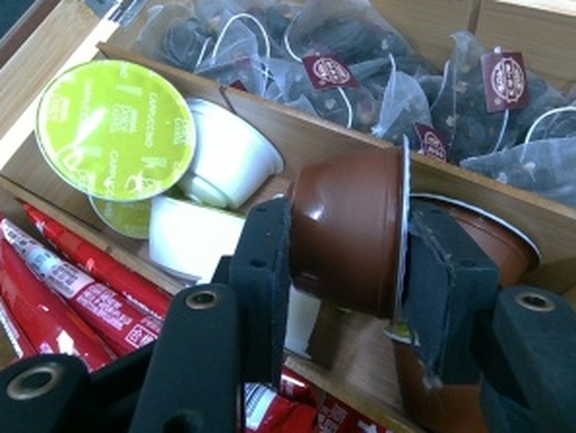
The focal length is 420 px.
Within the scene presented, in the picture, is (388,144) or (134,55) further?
(134,55)

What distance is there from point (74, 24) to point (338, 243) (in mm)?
166

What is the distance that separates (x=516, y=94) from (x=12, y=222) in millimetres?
208

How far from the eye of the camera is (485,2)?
14.5 centimetres

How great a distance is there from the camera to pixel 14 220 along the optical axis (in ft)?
0.60

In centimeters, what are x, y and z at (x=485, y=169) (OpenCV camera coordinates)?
(7.1, -1.7, 14.6)

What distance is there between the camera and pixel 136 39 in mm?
195

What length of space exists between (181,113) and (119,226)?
57mm

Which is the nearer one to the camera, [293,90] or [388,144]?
[388,144]

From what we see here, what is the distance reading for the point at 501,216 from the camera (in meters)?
0.13

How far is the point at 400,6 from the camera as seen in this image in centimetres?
16.5

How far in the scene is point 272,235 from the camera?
3.40 inches

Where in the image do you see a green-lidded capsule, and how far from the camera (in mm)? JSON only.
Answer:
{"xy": [113, 129], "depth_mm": 151}

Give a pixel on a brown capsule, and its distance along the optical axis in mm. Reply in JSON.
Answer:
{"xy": [350, 230], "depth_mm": 98}

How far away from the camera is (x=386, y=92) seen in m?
0.15

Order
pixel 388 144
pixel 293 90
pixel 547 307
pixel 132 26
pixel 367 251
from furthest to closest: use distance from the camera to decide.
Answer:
pixel 132 26
pixel 293 90
pixel 388 144
pixel 367 251
pixel 547 307

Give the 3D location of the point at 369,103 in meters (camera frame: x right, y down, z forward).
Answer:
(0.031, -0.043, 0.159)

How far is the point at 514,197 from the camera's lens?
115 mm

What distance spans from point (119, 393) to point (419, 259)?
6.1 centimetres
